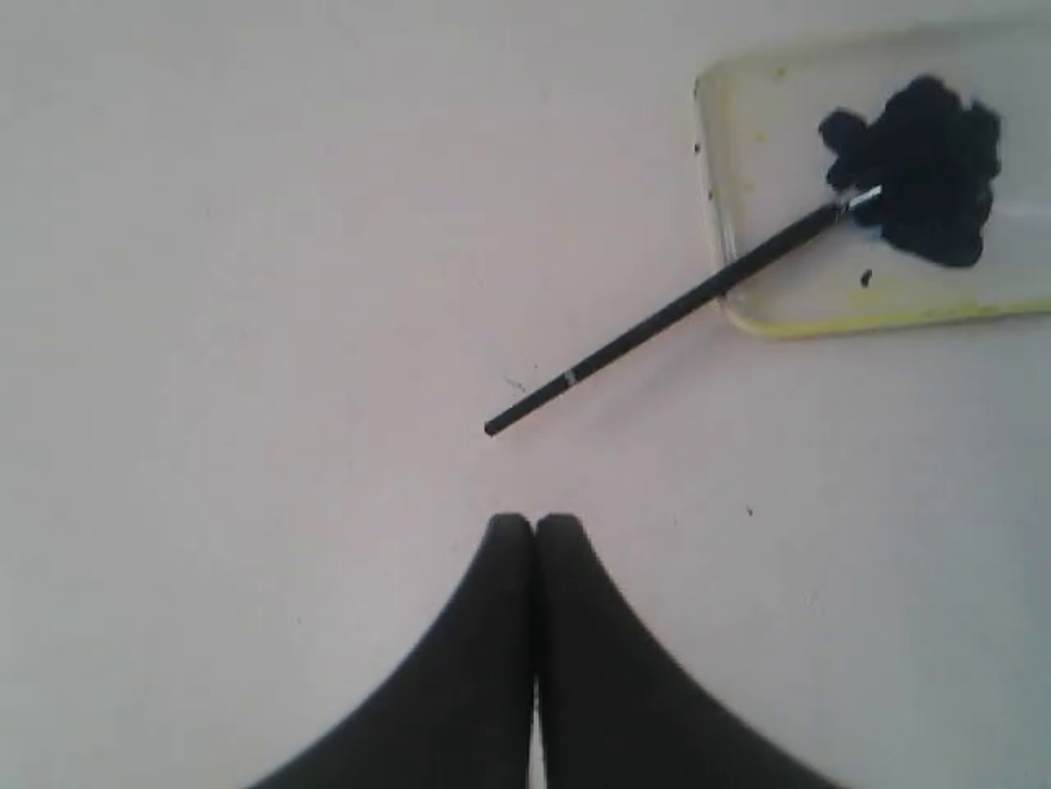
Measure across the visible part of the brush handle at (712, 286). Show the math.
Physical size ~ 25.0 cm
Endpoints: (485, 428), (844, 205)
Apparent size = sqrt((844 - 485)**2 + (428 - 205)**2) = 423 px
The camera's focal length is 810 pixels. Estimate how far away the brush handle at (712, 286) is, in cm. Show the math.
Distance from the camera = focal length * physical size / apparent size = 810 * 25.0 / 423 = 47.9 cm
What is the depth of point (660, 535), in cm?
44.1
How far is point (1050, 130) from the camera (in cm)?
48.3
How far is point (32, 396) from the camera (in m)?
0.538
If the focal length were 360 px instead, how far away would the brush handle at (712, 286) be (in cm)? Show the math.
Distance from the camera = focal length * physical size / apparent size = 360 * 25.0 / 423 = 21.3 cm
